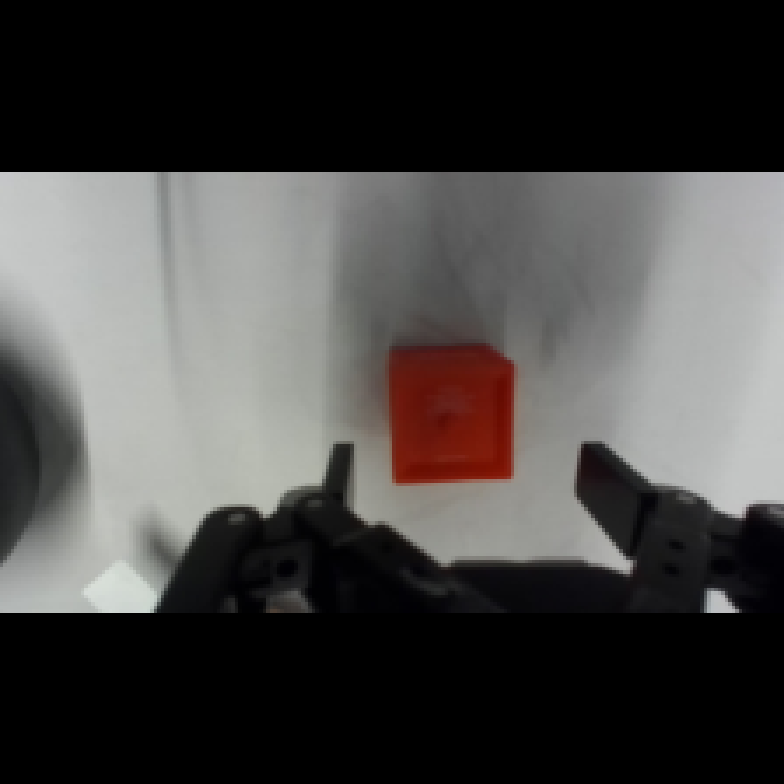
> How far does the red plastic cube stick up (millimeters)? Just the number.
52
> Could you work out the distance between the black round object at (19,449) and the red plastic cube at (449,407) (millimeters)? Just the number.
210
